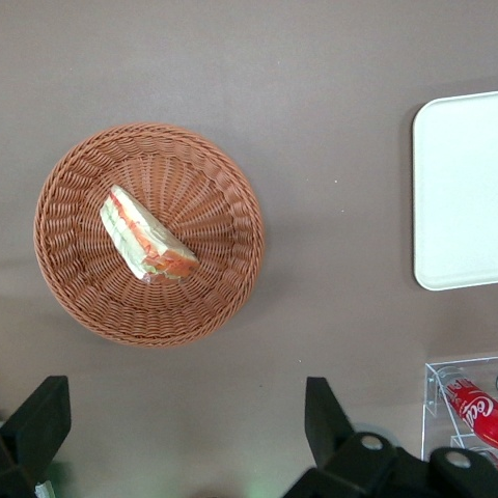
fingertip plane to the sandwich at pixel (144, 237) (mm): 303
required lateral move for the basket at pixel (73, 270): left
the sandwich at pixel (144, 237) lateral side: left
vertical aim offset for the sandwich at pixel (144, 237), gripper frame (mm; count down as positive): -22
